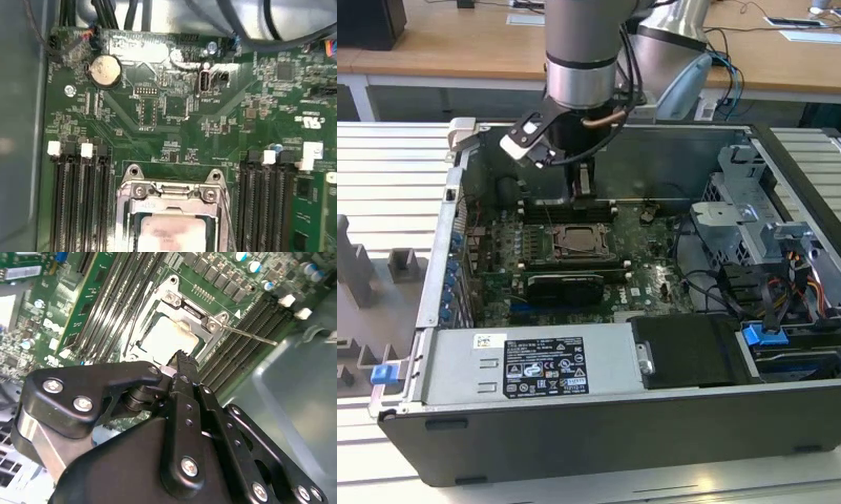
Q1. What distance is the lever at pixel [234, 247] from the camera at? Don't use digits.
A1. twenty centimetres

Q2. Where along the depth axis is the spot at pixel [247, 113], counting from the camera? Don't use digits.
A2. twenty-one centimetres

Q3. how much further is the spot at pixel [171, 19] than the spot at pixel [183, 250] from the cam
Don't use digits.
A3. four centimetres

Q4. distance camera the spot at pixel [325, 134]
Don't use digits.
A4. twenty-two centimetres

